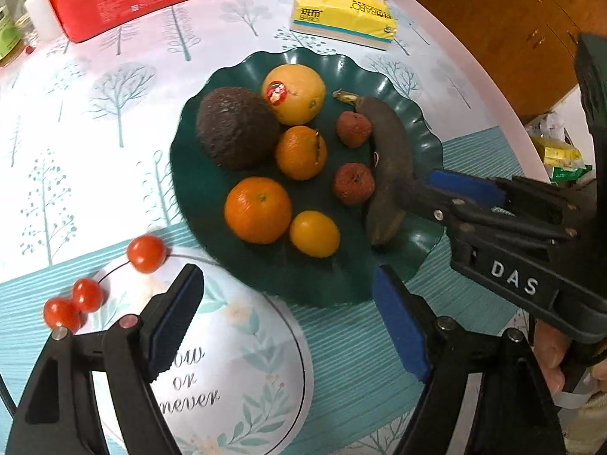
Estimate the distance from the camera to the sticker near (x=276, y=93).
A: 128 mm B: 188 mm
B

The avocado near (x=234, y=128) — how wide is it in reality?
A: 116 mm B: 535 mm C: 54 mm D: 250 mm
C

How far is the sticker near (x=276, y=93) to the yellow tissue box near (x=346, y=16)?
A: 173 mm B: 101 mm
A

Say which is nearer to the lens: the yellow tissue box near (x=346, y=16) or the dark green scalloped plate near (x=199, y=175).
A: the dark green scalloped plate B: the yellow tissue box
A

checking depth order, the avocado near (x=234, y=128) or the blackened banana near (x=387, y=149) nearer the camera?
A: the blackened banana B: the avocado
B

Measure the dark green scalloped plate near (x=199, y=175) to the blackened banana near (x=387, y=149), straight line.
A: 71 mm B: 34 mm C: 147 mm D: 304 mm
C

